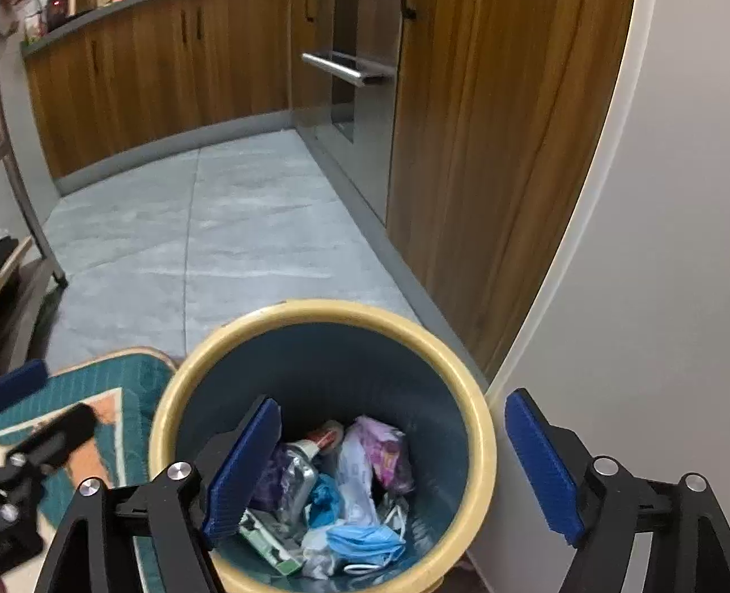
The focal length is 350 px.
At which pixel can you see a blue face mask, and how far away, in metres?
[365, 542], 0.262 metres

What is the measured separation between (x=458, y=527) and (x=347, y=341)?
0.193 metres

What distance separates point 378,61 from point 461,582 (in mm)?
801

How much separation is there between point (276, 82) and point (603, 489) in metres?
1.618

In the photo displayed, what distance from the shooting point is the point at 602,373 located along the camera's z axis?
0.450 ft

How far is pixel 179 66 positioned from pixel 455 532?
161.6cm

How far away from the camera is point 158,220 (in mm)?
925

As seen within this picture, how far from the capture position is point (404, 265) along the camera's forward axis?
632 mm

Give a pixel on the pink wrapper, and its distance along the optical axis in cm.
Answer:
[388,452], 35.6 cm

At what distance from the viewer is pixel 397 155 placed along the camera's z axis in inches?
21.20

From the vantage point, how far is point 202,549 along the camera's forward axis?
5.1 centimetres

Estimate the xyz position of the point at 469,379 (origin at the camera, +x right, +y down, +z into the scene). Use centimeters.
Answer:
(8.1, 6.5, 25.9)

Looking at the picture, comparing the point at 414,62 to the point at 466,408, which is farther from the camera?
the point at 414,62

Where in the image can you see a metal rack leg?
[19,185]

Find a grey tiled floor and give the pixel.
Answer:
(224,216)

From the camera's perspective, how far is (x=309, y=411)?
1.295ft

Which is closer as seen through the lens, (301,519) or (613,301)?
(613,301)

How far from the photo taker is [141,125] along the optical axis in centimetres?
114.3

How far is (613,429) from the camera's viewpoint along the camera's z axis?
5.20 inches

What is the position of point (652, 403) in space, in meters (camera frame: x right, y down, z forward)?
(0.125, 0.047, 0.109)

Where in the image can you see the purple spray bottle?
(272, 474)

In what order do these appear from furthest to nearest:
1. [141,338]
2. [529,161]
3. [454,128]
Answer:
[141,338] → [454,128] → [529,161]
